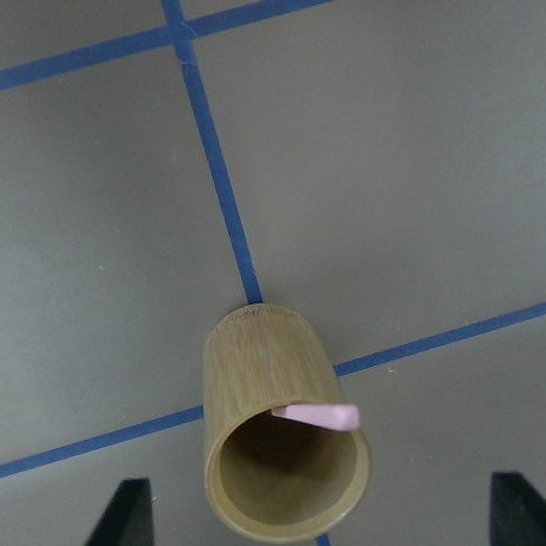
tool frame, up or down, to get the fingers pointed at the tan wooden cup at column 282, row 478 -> Down.
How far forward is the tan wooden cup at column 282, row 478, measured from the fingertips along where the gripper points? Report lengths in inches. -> 5.9 in.
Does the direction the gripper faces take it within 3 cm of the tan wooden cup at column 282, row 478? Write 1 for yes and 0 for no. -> 0
